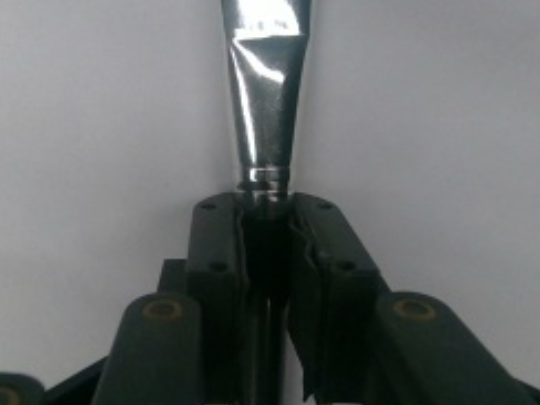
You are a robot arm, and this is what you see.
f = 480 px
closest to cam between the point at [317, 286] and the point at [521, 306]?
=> The point at [317, 286].
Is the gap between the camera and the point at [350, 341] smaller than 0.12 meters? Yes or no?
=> Yes.
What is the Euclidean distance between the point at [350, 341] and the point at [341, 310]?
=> 0.005 meters.
